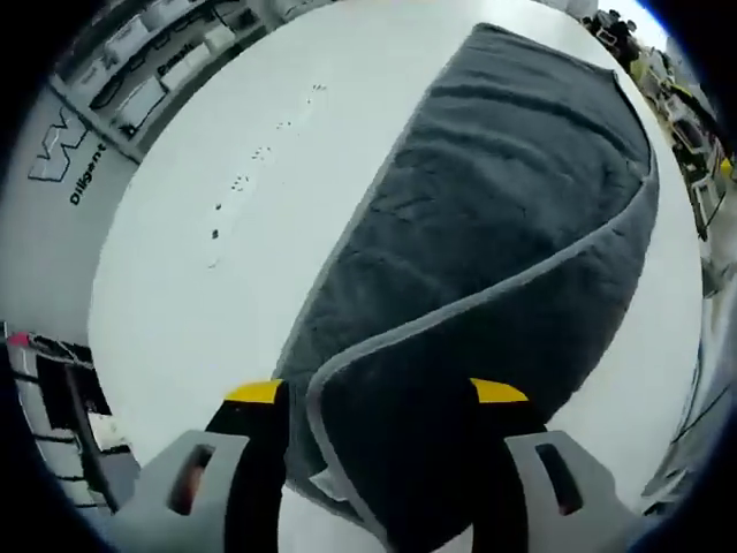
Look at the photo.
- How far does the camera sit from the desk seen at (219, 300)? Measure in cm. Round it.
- about 20 centimetres
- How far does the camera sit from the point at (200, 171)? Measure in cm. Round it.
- about 26 centimetres
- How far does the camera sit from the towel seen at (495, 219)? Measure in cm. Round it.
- about 15 centimetres
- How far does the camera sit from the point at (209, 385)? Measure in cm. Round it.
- about 18 centimetres
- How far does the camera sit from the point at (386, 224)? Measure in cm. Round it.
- about 17 centimetres
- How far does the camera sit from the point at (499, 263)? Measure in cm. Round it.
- about 15 centimetres
